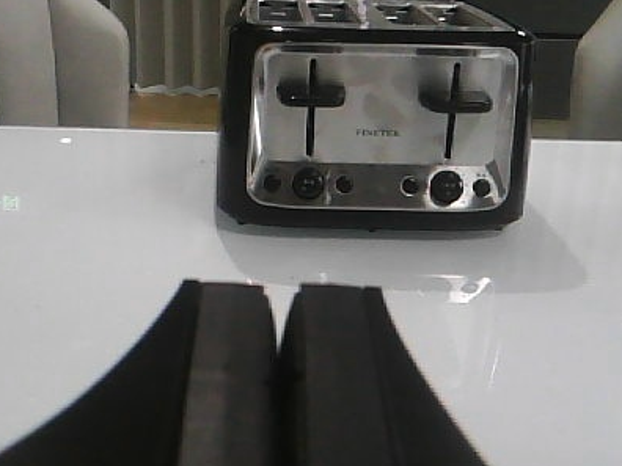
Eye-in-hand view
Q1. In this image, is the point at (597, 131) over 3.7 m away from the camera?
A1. No.

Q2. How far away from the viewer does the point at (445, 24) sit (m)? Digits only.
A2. 0.66

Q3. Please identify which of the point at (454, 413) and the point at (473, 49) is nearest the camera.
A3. point at (454, 413)

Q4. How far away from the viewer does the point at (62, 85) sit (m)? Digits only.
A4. 1.59

